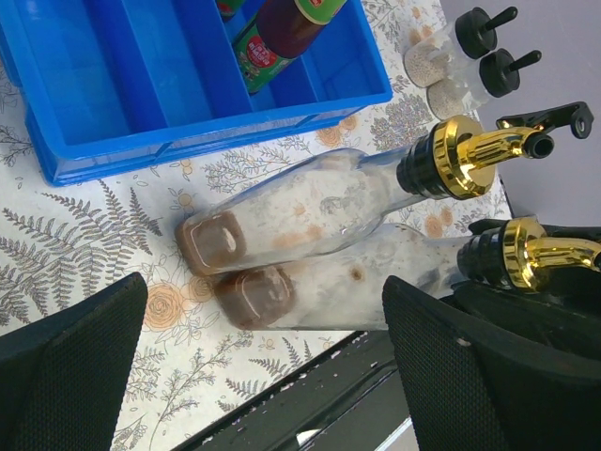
Say how far the spot at pixel 428,394 is from the spot at pixel 478,92. (Unit: inches) Return JSON.
=> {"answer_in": 23.1}
Can you tell how far the spot at pixel 555,124 is from the camera? (Unit: inches) Return JSON.
=> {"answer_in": 5.9}
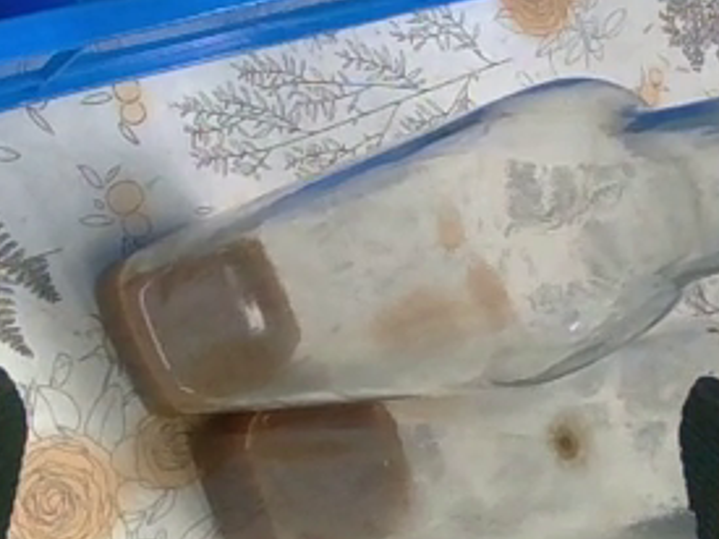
Say how far the spot at pixel 660,87 is from the spot at pixel 560,176. (Unit: inches) Return JSON.
=> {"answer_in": 13.2}
Can you tell how far the spot at pixel 560,176 is from the camera? (Unit: inches) Return JSON.
=> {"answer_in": 8.1}
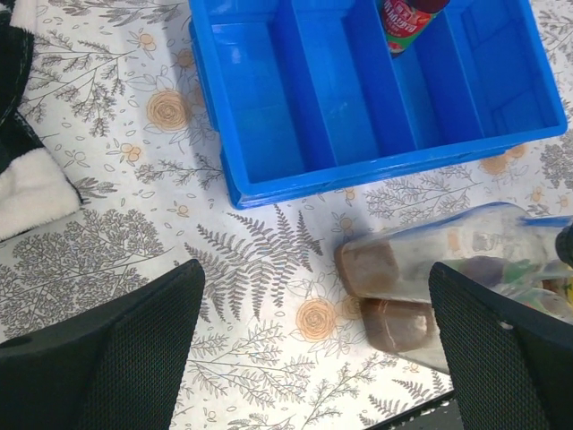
Say how far the spot at pixel 323,19 is from the spot at pixel 157,354. (Unit: inches) Return JSON.
=> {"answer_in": 15.7}
Can you tell how far the spot at pixel 413,142 is from the camera? (Unit: inches) Return JSON.
=> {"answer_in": 13.7}
